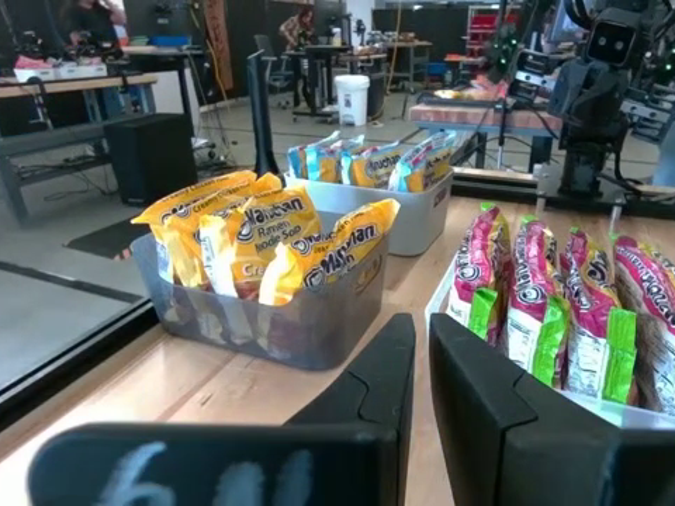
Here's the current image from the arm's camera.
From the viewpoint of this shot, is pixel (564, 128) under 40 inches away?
yes

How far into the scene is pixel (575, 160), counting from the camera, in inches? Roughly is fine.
25 inches.

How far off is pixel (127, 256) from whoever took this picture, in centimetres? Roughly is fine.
It's 267 centimetres away.

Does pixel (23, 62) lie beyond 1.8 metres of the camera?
yes

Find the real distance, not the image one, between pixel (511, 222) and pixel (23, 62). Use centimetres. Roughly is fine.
Close to 346 centimetres.

